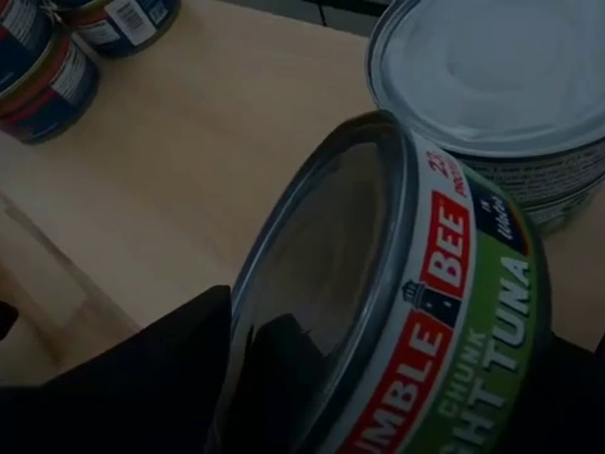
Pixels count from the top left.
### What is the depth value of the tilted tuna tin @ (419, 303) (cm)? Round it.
Around 6 cm.

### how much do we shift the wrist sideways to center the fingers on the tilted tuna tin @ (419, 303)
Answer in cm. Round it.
1 cm right, roughly.

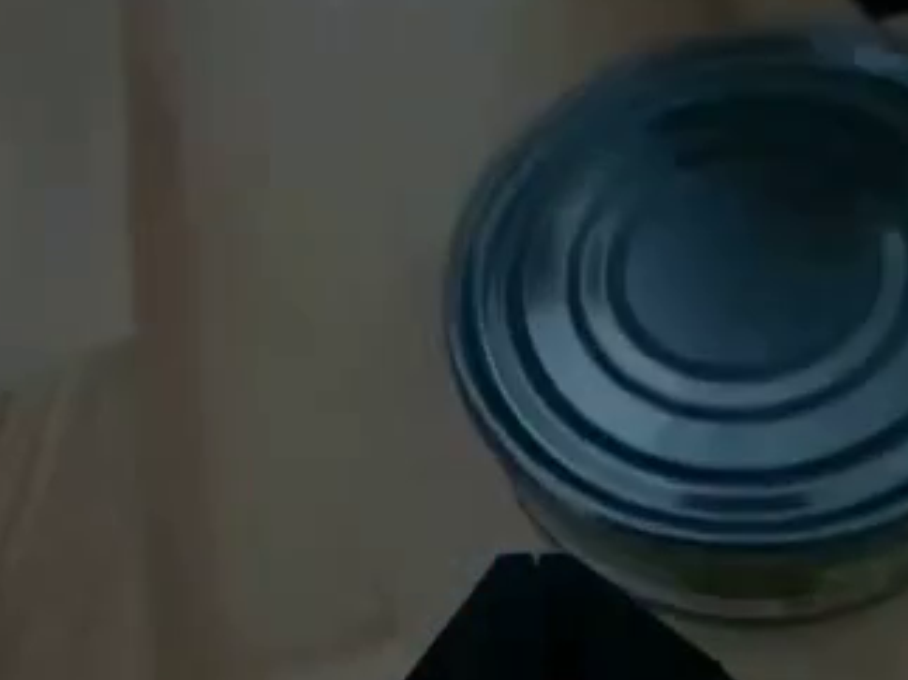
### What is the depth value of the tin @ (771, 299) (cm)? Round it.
Around 12 cm.

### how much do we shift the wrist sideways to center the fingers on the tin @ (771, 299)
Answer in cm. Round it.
3 cm right, roughly.

